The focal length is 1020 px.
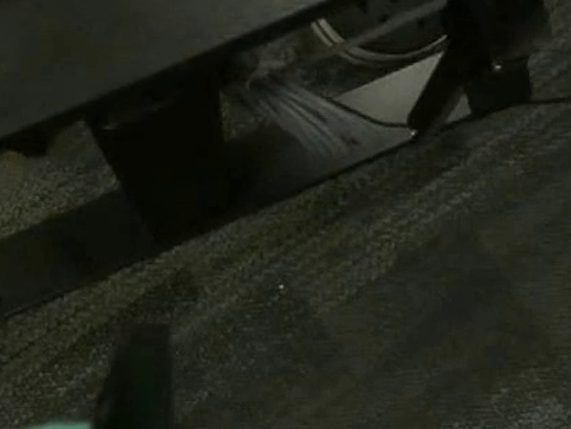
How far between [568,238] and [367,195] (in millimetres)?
246

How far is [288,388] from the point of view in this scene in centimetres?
118.3

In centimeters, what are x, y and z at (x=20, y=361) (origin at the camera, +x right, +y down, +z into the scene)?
(-30.9, 17.2, 116.8)

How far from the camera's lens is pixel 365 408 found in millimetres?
1181

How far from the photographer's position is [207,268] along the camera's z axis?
120.7 cm

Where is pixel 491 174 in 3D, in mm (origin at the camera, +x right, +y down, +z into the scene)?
(248, -47, 1243)

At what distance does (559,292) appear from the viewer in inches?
47.88

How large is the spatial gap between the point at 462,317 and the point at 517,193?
0.542ft

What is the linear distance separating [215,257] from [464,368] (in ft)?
1.062

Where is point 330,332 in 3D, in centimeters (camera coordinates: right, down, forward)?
(5.3, 14.0, 119.8)

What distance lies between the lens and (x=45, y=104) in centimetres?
35.1

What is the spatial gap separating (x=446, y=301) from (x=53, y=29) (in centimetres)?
91.6

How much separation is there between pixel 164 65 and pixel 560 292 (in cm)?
94.7

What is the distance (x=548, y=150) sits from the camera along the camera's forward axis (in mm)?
1250

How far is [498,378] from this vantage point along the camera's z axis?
1.193m

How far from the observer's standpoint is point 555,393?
1.191 m

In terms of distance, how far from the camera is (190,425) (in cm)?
116.9
